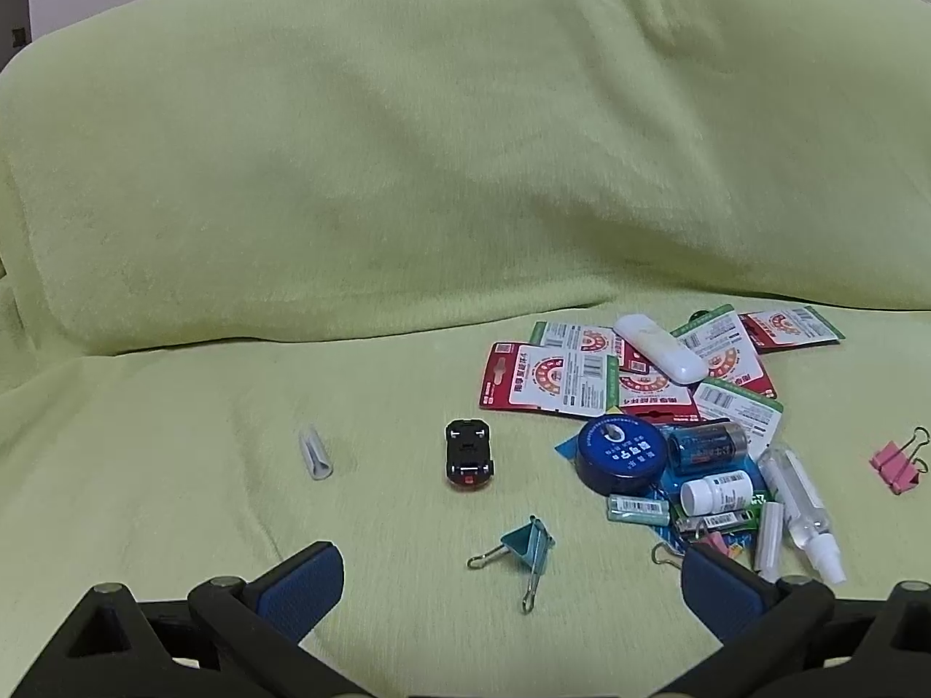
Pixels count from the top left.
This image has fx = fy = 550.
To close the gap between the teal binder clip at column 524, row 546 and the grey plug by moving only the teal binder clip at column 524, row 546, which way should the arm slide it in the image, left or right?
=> Left
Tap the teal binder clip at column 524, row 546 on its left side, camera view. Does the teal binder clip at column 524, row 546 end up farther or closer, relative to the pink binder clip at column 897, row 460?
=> Closer
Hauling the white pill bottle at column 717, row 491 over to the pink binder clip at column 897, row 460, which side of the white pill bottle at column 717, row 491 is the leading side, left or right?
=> Right
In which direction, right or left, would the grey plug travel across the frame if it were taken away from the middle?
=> Left
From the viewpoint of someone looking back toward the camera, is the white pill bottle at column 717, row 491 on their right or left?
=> Left
